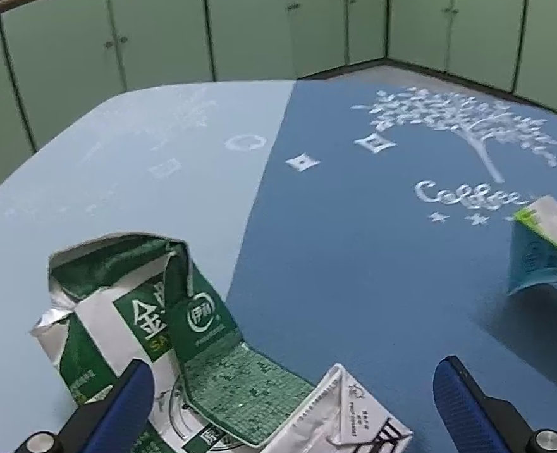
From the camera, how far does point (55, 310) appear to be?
117 mm

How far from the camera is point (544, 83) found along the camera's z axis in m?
1.64

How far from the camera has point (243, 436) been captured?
11.3cm

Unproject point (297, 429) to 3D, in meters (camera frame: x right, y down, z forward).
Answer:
(0.005, 0.057, 0.098)

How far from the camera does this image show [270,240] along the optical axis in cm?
21.1

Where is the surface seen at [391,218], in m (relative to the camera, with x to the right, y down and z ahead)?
(0.066, -0.005, 0.221)

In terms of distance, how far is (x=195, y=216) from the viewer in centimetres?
23.4

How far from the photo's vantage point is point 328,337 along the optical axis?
157 millimetres

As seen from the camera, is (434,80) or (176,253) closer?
(176,253)

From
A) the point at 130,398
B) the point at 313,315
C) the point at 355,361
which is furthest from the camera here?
the point at 313,315

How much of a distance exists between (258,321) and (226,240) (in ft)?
0.20

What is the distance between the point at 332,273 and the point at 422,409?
81 millimetres

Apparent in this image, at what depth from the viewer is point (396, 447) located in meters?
0.10

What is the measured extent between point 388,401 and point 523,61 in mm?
2247

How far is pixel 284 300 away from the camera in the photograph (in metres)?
0.18

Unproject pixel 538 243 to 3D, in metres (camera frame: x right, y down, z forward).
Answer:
(0.107, 0.005, 0.134)

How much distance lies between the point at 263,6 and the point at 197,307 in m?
1.86

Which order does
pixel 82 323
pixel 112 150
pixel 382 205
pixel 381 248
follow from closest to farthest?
pixel 82 323, pixel 381 248, pixel 382 205, pixel 112 150

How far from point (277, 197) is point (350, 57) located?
7.319 feet

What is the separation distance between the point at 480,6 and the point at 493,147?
2.08 meters

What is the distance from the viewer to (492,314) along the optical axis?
158 mm

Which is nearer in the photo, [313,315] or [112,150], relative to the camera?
[313,315]

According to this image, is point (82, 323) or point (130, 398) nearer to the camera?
point (130, 398)
